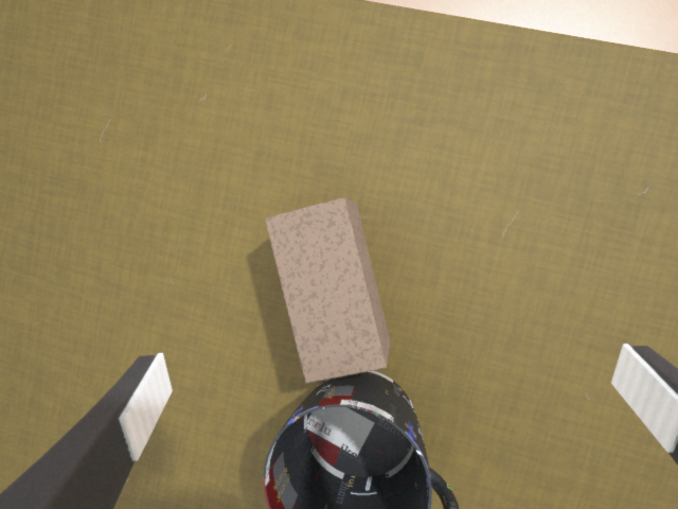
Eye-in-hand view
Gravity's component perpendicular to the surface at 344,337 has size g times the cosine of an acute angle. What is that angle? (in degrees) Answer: 0 degrees.
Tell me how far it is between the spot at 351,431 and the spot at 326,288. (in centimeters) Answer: 13.3 centimeters.
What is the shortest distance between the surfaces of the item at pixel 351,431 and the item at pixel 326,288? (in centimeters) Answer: 0.9 centimeters.
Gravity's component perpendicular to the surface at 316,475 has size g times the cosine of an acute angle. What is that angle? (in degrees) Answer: 84 degrees.
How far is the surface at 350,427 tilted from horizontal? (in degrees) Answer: 0 degrees.
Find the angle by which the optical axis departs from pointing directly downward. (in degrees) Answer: 10 degrees.
